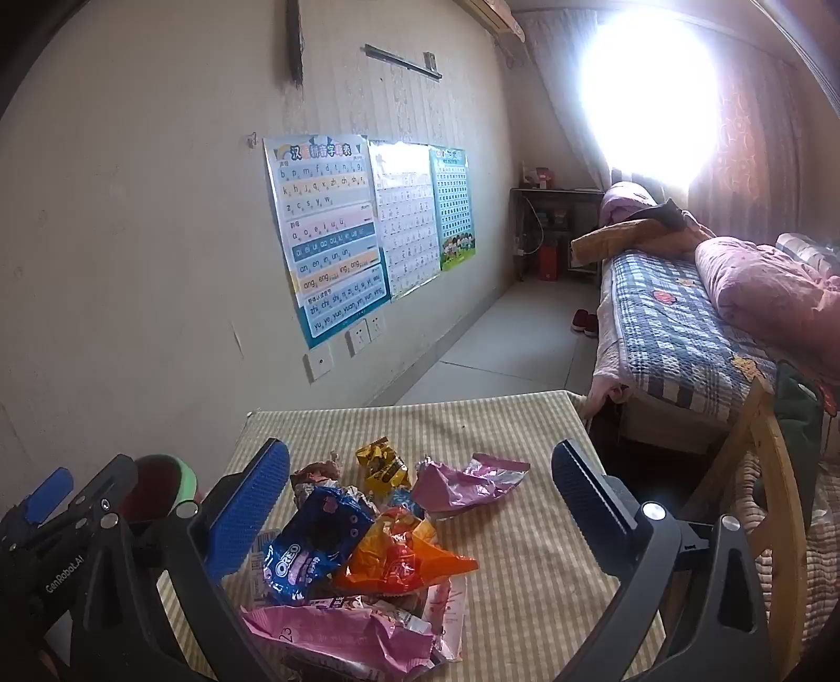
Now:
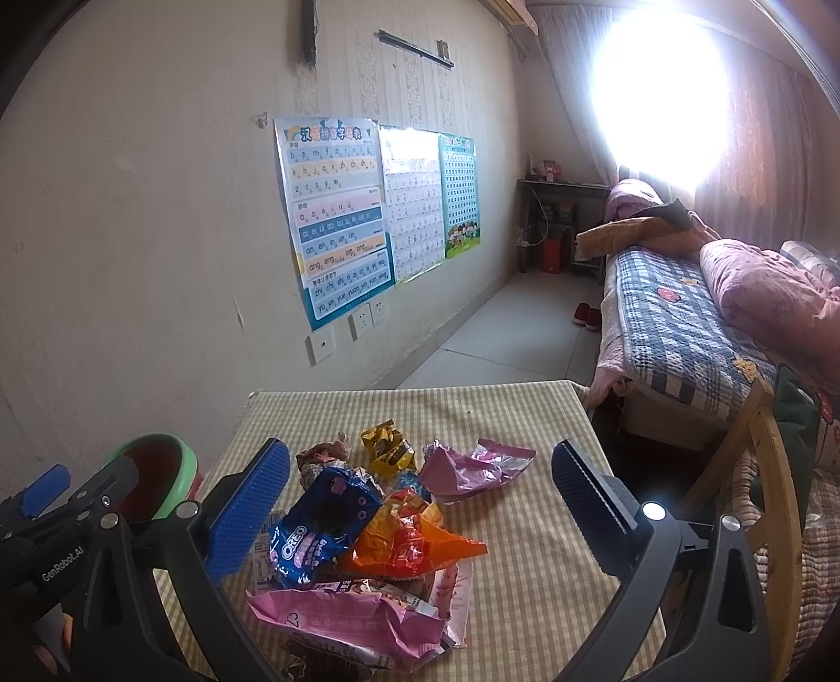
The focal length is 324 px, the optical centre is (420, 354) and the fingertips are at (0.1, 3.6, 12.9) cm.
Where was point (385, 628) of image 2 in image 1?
[376, 643]
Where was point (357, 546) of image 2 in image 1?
[350, 563]
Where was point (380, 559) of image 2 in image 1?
[373, 575]
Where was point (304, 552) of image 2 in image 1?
[298, 570]
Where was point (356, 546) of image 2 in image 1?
[349, 563]
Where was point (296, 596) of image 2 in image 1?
[289, 612]
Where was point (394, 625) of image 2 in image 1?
[383, 641]
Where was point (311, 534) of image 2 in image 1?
[305, 552]
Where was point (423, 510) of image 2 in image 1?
[416, 527]
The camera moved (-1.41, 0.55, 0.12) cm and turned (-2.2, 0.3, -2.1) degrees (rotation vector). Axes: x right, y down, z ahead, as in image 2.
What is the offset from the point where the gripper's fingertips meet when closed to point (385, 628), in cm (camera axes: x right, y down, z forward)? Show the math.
In image 1: (376, 643)
Lens distortion: too large to triangulate
Depth ≈ 14.9 cm
Right of the camera ≈ -2.2 cm
Down from the camera ≈ 17.4 cm
From the fingertips = (right, down, depth) - fingertips = (-2.2, 17.4, 14.9) - (0.1, 3.6, 12.9) = (-2.3, 13.8, 2.0) cm
Would the fingertips close on that exact spot? no
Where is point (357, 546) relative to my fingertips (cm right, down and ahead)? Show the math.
In image 1: (350, 563)
Lens distortion: too large to triangulate
Depth ≈ 23.4 cm
Right of the camera ≈ -5.3 cm
Down from the camera ≈ 16.2 cm
From the fingertips = (right, down, depth) - fingertips = (-5.3, 16.2, 23.4) - (0.1, 3.6, 12.9) = (-5.4, 12.6, 10.5) cm
Would the fingertips close on that exact spot? no
